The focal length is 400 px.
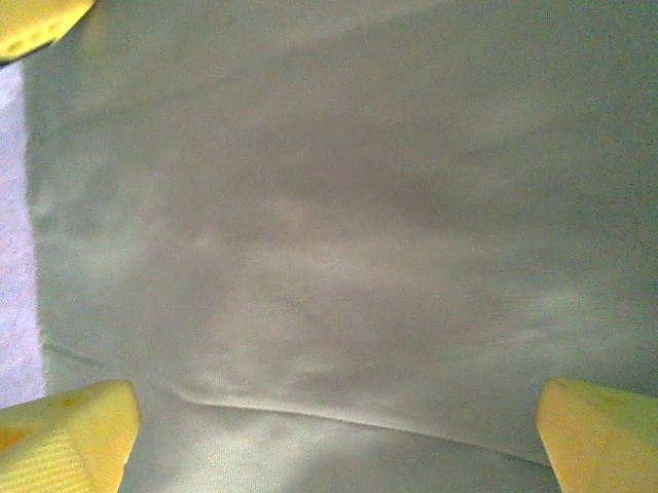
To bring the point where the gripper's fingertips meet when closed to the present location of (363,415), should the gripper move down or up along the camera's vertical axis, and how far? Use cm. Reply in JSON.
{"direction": "down", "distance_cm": 3.6}

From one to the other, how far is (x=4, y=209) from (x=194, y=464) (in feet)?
0.891

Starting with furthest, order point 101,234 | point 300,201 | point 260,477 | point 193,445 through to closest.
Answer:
point 101,234
point 193,445
point 260,477
point 300,201

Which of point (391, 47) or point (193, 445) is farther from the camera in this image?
point (193, 445)

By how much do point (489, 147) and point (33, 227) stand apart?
336mm

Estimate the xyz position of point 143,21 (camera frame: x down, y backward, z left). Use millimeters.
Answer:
(-129, -223, 105)

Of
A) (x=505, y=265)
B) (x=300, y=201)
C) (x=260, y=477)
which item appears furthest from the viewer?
(x=260, y=477)

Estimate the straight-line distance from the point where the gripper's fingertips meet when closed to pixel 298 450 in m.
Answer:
0.117

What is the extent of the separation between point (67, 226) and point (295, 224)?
0.656 feet

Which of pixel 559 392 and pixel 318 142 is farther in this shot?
pixel 318 142

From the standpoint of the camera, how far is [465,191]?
142 mm

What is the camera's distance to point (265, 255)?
192 millimetres

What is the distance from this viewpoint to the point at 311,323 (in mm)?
182

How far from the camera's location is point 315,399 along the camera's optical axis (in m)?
0.184

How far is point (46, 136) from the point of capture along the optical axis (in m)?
0.288

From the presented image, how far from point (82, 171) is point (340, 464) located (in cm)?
24.3

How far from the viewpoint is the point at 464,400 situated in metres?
0.149

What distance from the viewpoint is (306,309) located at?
182mm

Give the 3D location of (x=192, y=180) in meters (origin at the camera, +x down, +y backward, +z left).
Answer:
(-0.037, -0.213, 0.073)

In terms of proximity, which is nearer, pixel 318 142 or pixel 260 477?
pixel 318 142

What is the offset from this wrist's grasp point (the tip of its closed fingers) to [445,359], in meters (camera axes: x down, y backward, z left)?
(0.007, -0.059, -0.042)

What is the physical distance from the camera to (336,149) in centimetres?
16.7

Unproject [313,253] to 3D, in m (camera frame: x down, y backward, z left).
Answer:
(0.001, -0.178, 0.008)

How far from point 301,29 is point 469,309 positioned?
0.134 meters

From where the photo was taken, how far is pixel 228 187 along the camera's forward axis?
201 millimetres

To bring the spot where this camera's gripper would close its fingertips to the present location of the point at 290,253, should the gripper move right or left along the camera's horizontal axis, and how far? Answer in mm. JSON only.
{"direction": "left", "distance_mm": 20}

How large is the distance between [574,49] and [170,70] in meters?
0.189
